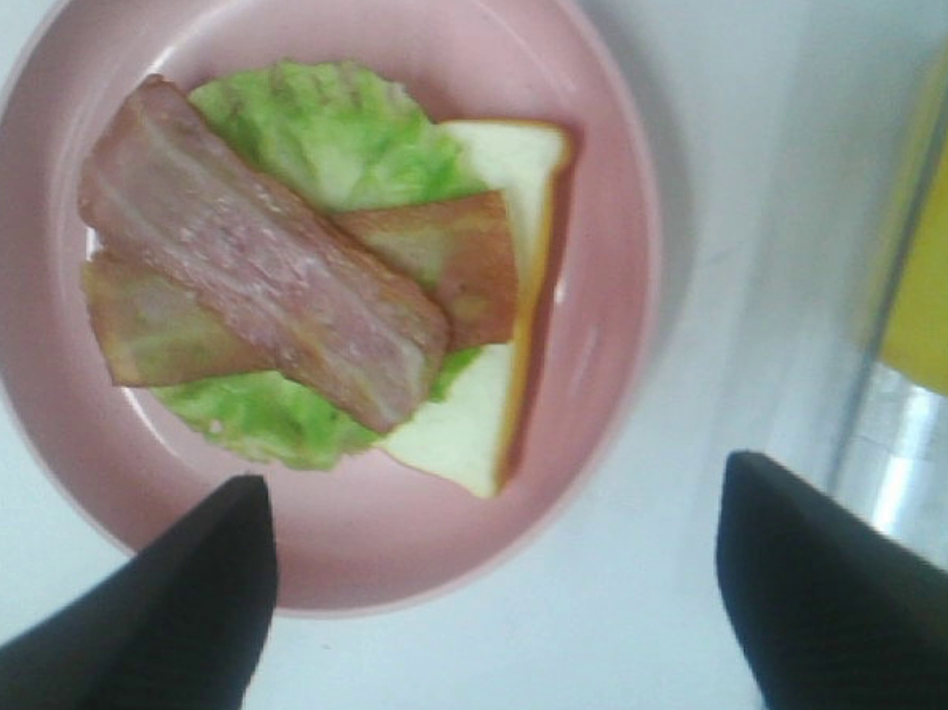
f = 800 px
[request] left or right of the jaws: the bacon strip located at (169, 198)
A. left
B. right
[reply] A
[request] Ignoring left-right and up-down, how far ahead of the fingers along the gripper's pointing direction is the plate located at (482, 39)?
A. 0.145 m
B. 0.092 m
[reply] A
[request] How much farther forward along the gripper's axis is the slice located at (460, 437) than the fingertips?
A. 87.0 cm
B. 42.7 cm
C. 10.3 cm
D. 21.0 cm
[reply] C
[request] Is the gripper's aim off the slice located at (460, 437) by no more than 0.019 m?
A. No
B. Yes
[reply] A
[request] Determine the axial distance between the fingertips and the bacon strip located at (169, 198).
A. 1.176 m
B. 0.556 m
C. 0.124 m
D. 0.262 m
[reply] C
